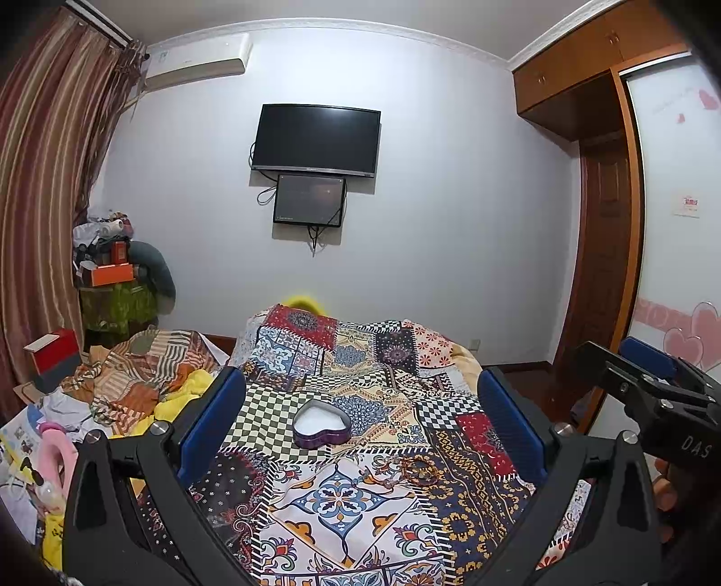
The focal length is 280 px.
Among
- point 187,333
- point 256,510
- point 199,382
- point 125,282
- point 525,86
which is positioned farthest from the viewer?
point 525,86

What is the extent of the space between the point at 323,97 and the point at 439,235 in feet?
3.826

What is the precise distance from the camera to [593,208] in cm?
152.6

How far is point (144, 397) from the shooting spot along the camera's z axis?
0.610 m

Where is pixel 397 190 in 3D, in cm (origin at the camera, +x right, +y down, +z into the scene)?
(21.9, -60.6, 160.4)

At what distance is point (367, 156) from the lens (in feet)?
4.842

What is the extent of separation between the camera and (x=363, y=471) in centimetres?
33.1

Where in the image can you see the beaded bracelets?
[412,469]

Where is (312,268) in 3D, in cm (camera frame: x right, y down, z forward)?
(-29.4, -13.3, 165.1)

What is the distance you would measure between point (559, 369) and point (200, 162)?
3054 millimetres

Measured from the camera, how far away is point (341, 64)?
138.4cm

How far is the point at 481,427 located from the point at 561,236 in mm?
2024

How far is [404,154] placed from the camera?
5.122 feet

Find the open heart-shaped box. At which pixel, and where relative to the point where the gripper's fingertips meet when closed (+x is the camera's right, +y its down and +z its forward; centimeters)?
[321, 424], offset (-6.9, 19.7, 30.7)

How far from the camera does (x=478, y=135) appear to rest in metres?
1.573

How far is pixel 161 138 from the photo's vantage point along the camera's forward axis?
4.384ft

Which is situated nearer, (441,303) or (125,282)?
(125,282)

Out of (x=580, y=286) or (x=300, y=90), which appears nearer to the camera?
(x=300, y=90)

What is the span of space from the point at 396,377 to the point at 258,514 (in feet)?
1.718
